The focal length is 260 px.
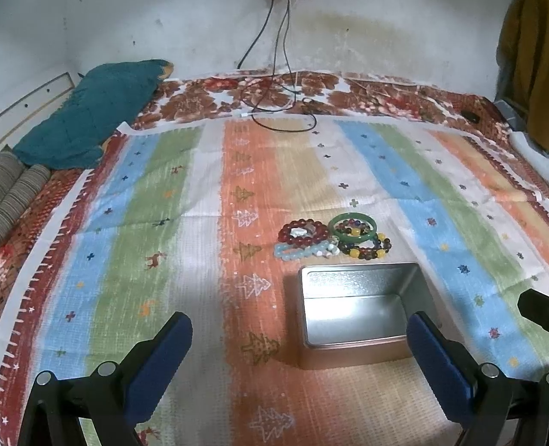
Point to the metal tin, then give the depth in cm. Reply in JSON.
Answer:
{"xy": [355, 314], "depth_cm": 29.2}

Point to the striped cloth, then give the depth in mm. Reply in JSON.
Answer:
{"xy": [158, 215], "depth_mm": 424}

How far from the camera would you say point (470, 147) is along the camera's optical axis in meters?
0.714

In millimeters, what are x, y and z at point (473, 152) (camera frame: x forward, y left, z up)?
(684, -662, 255)

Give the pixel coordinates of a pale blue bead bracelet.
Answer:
[295,252]

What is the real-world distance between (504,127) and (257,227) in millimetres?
1238

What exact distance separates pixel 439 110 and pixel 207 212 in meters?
1.005

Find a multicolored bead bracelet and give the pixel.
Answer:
(369, 253)

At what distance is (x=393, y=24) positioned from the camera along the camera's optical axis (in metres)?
0.795

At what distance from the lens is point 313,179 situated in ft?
1.658

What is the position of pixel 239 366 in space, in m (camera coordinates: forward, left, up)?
(0.242, 0.039, -0.146)

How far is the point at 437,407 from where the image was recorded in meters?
0.189

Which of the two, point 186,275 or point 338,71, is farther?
point 338,71

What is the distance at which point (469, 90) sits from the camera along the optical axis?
0.960 m

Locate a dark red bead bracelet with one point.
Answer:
(301, 232)

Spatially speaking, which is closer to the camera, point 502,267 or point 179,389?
point 179,389

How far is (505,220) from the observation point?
1.423 ft

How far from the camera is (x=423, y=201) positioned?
459 mm

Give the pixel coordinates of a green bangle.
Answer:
(354, 225)

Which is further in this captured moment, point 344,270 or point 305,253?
point 305,253

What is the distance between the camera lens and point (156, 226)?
40.5 cm

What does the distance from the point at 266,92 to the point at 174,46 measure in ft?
1.503

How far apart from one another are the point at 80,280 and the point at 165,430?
0.259m
